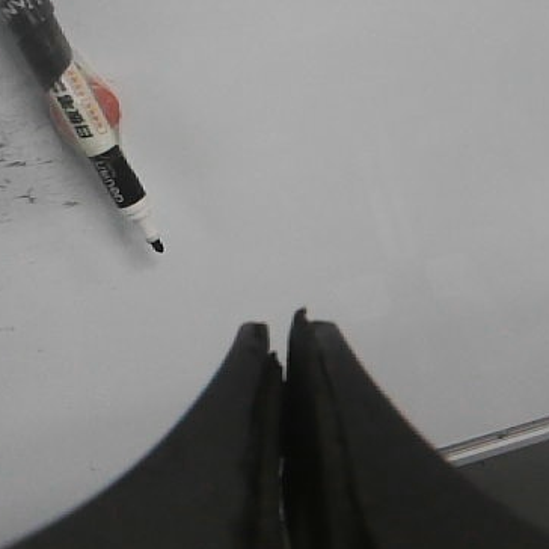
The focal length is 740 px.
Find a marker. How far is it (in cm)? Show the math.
Pixel: (85, 109)
Edge pixels: (60, 129), (111, 94)
Span in the image = sqrt((111 - 60)**2 + (129 - 94)**2) = 62 px
True span ~ 2.7 cm
Depth = focal length * true span / span in the image = 740 * 2.7 / 62 = 32.2 cm
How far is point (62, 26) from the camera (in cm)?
32.7
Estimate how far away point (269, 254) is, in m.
0.391
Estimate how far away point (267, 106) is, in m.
0.362
